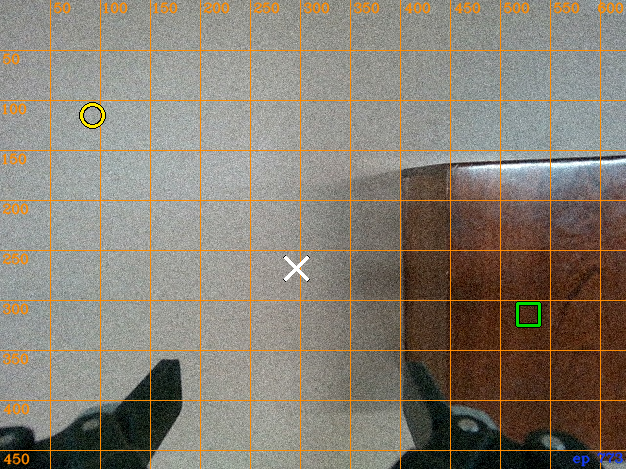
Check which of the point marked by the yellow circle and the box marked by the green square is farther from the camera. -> the point marked by the yellow circle
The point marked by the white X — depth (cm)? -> 61.4 cm
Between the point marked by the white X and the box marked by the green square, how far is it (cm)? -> 33.5 cm
